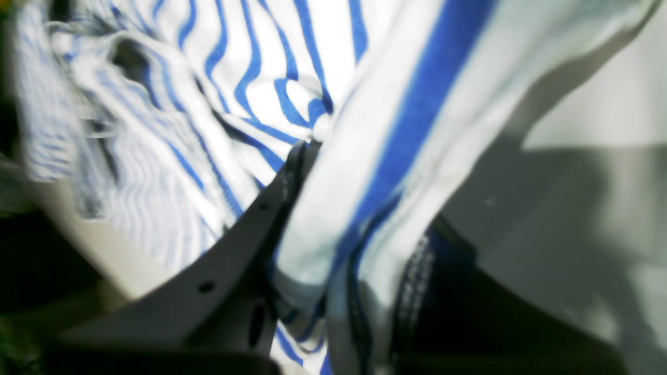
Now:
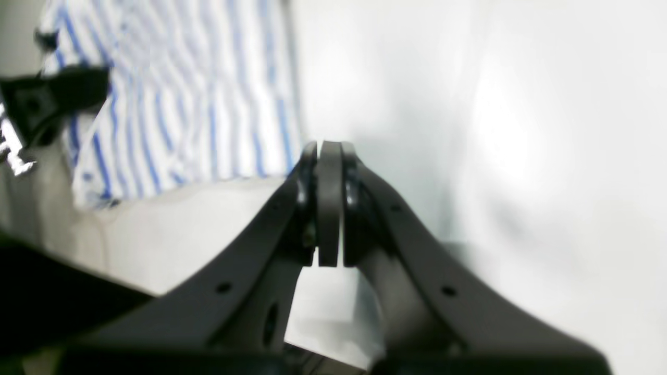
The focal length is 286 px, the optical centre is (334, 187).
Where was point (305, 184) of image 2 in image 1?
on the gripper
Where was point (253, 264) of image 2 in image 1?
on the gripper
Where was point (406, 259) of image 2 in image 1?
on the gripper
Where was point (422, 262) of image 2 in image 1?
on the gripper
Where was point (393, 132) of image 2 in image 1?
hidden
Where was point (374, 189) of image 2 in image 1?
on the gripper
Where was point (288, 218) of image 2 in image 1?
on the gripper
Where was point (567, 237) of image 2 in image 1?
out of view
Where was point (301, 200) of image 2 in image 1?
on the gripper
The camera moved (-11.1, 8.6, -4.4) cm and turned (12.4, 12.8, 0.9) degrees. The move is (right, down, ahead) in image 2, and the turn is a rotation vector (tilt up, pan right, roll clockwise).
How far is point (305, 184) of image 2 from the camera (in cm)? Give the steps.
Match in image 1: it moves with the camera, so can't triangulate
Depth: about 9.4 cm
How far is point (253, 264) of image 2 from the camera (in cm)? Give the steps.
Match in image 1: it moves with the camera, so can't triangulate
Depth: about 6.5 cm
